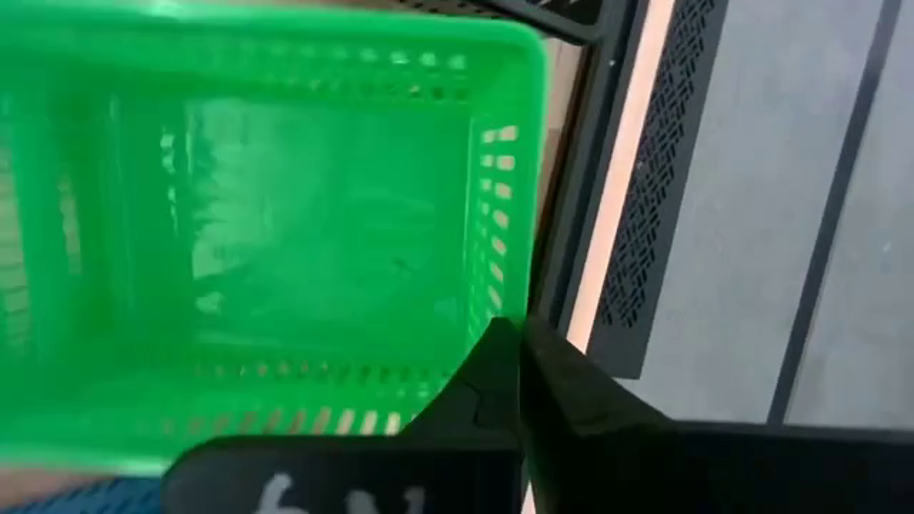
How far is the green basket at column 272, row 159 in front of your fingers, counting only the gripper's forward direction? Use cm. Tell me briefly.
=> Something like 8.0 centimeters.
Determine the left-right offset of the green basket at column 272, row 159 from the fingertips. Use cm. Tell me briefly.
=> For the green basket at column 272, row 159: 8.2 centimeters left.
how much do i slide the jaws over and up or down so they're lined up on the blue basket at column 112, row 491
Use cm. Tell me briefly.
=> About 15.5 centimeters left and 10.1 centimeters down.
Please tell me how far I should go up or down in the gripper's frame to center on the green basket at column 272, row 159. Use cm. Tell me briefly.
=> Looks like 3.0 centimeters up.
